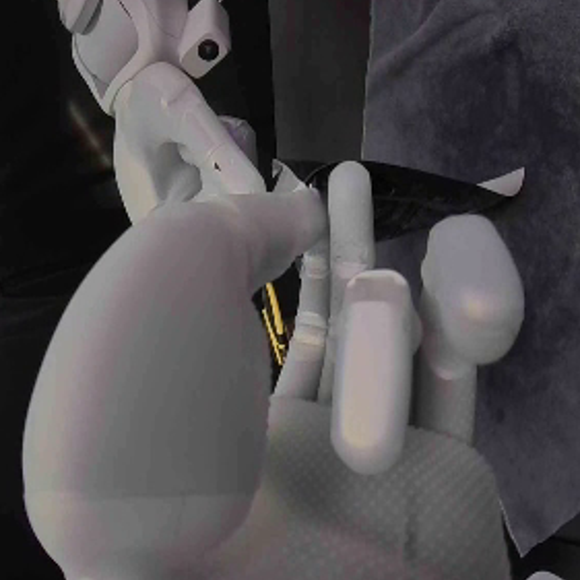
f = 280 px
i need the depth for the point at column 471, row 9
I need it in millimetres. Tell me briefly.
In this image, the depth of the point at column 471, row 9 is roughly 123 mm.

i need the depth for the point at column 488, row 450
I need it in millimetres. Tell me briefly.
In this image, the depth of the point at column 488, row 450 is roughly 178 mm.

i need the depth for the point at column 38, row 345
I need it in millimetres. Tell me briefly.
In this image, the depth of the point at column 38, row 345 is roughly 899 mm.

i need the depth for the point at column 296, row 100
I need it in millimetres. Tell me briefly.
In this image, the depth of the point at column 296, row 100 is roughly 465 mm.

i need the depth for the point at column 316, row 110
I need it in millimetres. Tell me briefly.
In this image, the depth of the point at column 316, row 110 is roughly 397 mm.

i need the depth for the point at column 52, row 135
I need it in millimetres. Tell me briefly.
In this image, the depth of the point at column 52, row 135 is roughly 813 mm.

